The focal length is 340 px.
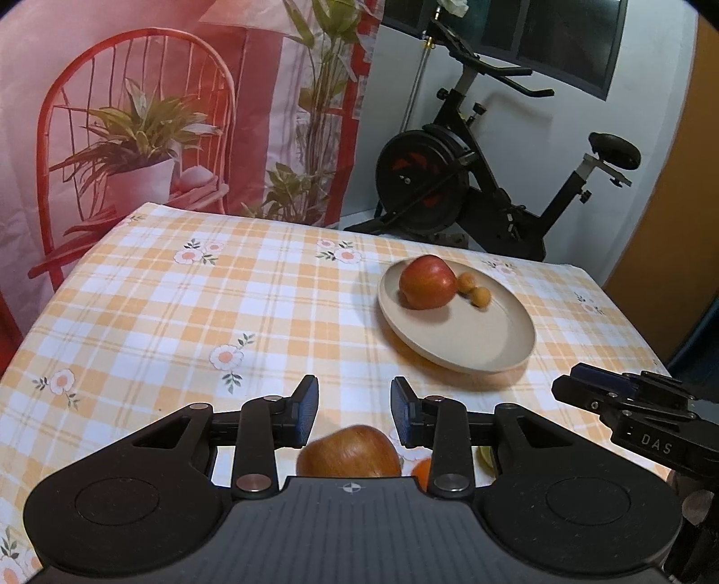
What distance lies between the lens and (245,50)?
0.50 m

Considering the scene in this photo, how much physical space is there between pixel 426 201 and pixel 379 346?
47.90 inches

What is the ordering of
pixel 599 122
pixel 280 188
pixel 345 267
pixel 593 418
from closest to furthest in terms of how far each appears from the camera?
pixel 593 418 < pixel 345 267 < pixel 280 188 < pixel 599 122

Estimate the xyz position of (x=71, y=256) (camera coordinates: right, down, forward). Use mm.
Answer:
(-485, -83, 426)

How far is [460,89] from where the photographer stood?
109.3 centimetres

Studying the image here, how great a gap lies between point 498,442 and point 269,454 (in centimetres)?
6.3

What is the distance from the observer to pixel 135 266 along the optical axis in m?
0.36

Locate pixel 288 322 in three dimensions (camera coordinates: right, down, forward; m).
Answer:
(-0.064, 0.018, 0.340)

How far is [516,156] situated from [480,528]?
160.2 cm

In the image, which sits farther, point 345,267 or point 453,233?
point 453,233

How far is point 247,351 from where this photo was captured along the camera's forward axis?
0.30 metres

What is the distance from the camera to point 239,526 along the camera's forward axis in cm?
4.6

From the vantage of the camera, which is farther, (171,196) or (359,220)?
(359,220)

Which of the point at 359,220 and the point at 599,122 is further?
the point at 359,220

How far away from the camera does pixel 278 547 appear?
43 millimetres

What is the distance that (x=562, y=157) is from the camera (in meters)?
1.14

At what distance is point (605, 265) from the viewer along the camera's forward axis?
1.17 m

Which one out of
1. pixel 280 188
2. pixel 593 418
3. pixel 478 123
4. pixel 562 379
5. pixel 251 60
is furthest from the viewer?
pixel 478 123

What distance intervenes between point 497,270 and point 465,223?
93.6cm

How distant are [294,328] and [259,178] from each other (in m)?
0.56

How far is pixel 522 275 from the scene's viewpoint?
522mm

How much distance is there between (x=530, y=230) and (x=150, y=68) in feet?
4.13

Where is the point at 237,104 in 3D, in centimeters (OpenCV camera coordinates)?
(-23.6, -41.1, 57.4)
